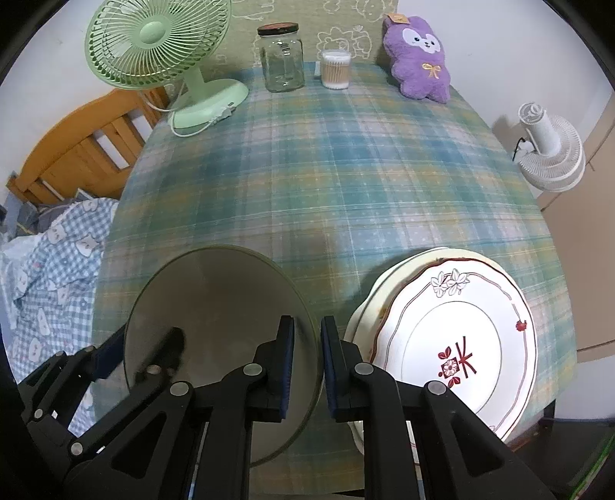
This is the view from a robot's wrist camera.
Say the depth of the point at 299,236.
~0.244 m
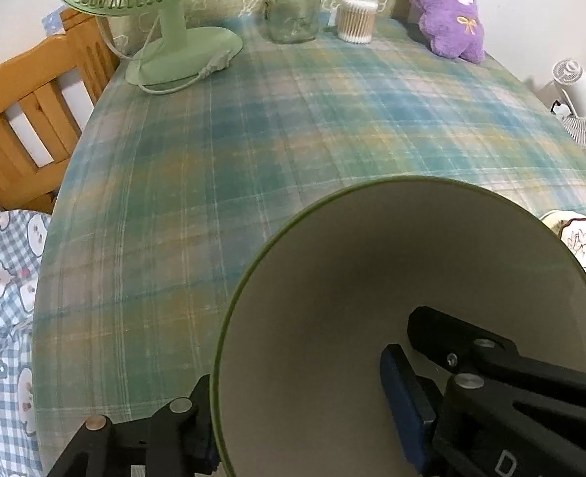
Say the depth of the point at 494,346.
~0.068 m
